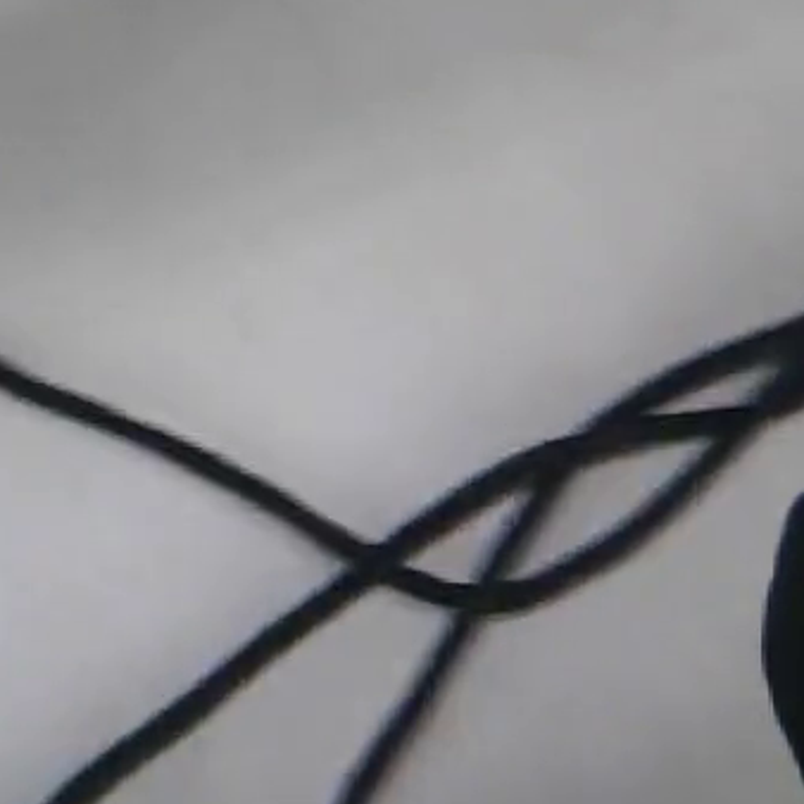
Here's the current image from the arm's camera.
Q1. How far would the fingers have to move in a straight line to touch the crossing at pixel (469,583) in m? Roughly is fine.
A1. 0.19

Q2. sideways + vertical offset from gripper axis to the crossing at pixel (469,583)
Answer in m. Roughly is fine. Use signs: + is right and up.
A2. (0.05, -0.10)

